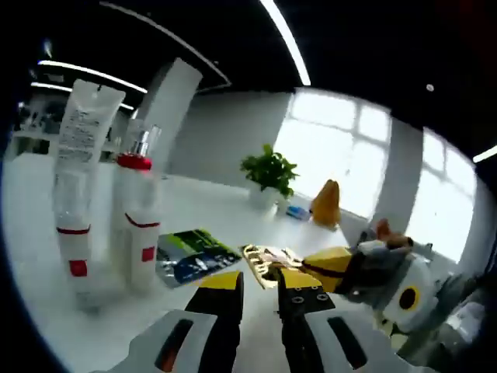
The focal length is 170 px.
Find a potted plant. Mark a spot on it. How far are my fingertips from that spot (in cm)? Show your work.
Where the fingertips would meet: at (253, 259), depth ≈ 12.4 cm
Potted plant: at (269, 170), depth ≈ 93.7 cm
Ahead = object depth - fingertip depth = 93.7 - 12.4 = 81.3 cm
Right of the fingertips ≈ 7.8 cm
Down from the fingertips ≈ -19.6 cm
Straight-line distance = sqrt(ahead^2 + right^2 + down^2) = sqrt(81.3^2 + 7.8^2 + (-19.6)^2) = 84.0 cm
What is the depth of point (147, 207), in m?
0.111
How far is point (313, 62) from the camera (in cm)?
183.5
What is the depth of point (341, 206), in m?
2.132
